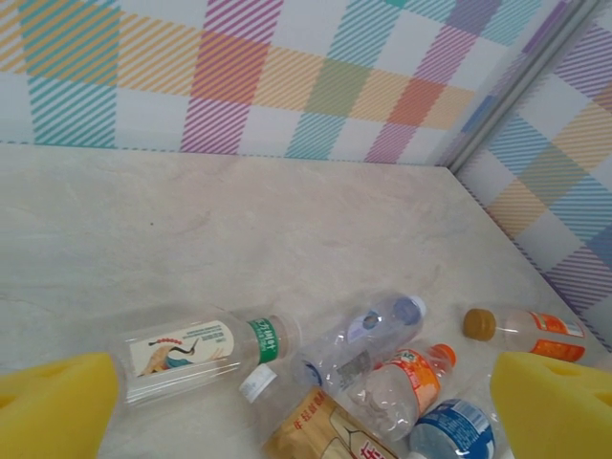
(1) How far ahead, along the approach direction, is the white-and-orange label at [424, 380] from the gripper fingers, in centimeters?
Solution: approximately 18.8 cm
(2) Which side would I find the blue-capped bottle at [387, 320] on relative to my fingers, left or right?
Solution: right
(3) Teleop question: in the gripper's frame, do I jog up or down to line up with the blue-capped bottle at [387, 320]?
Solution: down
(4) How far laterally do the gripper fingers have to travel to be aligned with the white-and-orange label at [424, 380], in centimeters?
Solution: right 11.7 cm
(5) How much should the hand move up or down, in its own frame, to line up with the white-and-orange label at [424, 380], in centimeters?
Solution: down 21.0 cm
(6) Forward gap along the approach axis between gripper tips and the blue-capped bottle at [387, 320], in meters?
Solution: approximately 0.276 m
